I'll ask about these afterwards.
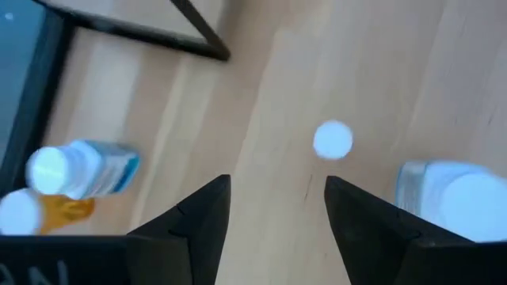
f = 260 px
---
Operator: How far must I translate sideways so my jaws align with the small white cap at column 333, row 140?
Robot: 4.4 centimeters right
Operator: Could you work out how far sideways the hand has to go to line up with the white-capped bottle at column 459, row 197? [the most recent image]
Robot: 10.3 centimeters right
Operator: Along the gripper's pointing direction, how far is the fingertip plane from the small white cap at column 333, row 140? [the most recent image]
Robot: 7.3 centimeters
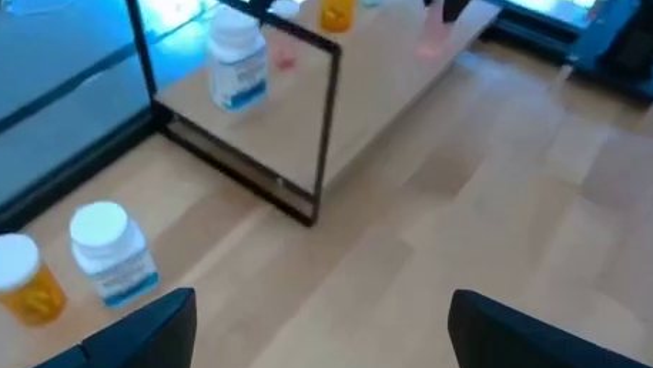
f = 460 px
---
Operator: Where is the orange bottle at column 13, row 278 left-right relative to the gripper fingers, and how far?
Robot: 19.1 centimeters left
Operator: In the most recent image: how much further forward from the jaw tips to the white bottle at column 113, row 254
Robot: 19.9 centimeters
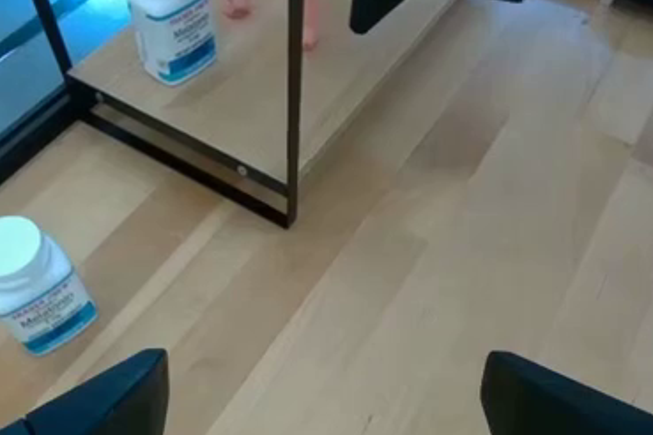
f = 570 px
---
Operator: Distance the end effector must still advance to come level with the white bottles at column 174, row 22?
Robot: 31.3 centimeters
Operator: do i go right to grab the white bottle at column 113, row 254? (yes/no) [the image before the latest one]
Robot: no
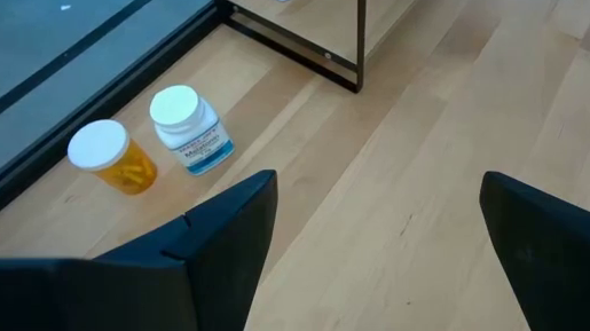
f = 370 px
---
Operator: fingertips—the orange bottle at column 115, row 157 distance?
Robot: 26.8 centimeters
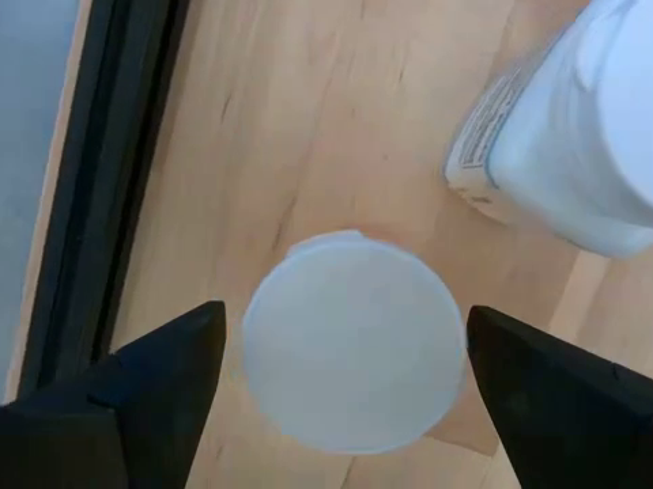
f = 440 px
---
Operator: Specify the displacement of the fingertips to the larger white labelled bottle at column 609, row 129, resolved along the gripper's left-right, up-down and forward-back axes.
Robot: 3.1 centimeters right; 5.0 centimeters up; 3.6 centimeters back
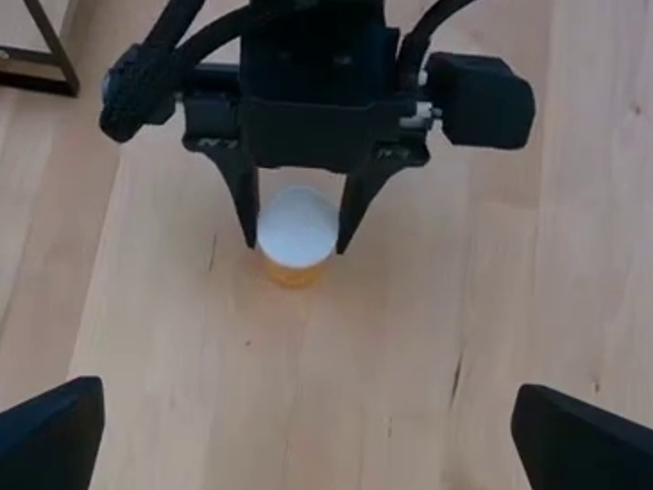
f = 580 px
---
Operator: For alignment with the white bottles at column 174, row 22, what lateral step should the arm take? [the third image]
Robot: 7.7 centimeters left
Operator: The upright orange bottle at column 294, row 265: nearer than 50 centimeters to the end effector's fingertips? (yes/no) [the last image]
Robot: yes
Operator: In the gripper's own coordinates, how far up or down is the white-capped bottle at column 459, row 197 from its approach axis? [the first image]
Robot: 2.1 centimeters down
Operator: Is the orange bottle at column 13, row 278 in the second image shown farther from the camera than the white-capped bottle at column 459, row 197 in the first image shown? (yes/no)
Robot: yes
